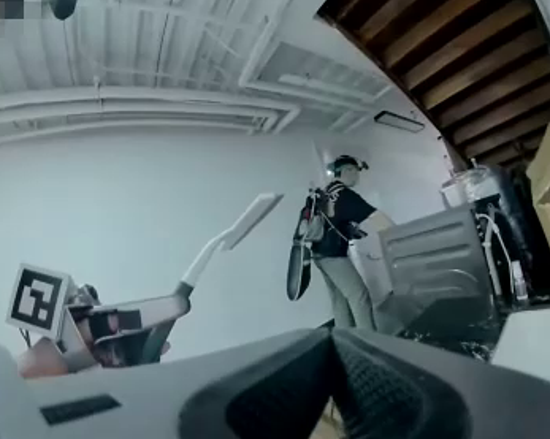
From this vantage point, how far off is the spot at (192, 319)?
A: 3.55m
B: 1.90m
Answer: B: 1.90m
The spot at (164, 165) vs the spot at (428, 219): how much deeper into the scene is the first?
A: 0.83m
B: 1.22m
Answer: B: 1.22m
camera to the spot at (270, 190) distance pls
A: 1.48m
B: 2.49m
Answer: B: 2.49m
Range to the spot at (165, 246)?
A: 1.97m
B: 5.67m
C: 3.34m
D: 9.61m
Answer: A: 1.97m
